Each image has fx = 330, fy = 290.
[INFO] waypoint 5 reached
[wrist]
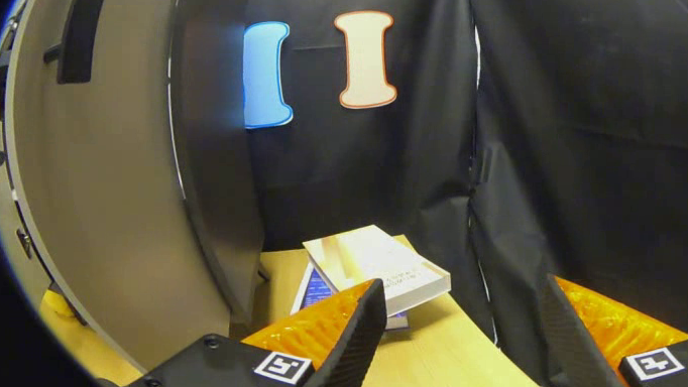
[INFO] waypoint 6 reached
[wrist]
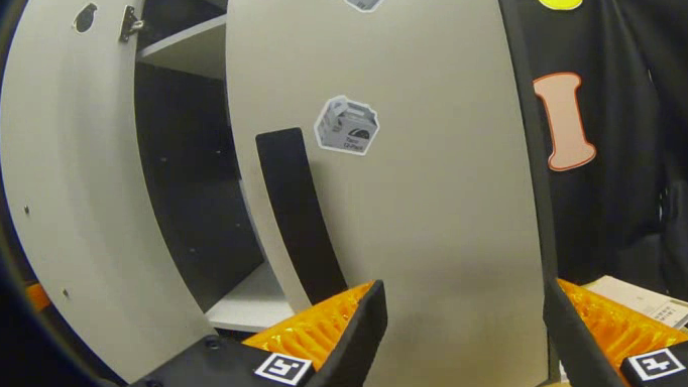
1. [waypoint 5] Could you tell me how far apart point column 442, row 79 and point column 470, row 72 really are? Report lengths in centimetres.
8.4
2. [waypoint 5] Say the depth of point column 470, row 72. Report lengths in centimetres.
77.5
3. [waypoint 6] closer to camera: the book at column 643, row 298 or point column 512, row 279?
point column 512, row 279
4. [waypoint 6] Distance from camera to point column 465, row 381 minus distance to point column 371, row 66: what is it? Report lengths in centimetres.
8.1
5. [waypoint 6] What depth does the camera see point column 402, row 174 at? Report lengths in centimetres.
26.7
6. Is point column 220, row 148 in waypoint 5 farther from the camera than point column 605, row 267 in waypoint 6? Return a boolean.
false
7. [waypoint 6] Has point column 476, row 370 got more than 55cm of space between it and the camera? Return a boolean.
false
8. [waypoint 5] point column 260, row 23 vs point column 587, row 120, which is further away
point column 260, row 23
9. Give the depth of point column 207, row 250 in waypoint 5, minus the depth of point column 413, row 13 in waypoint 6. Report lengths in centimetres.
14.1
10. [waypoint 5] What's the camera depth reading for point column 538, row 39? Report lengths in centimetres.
52.3
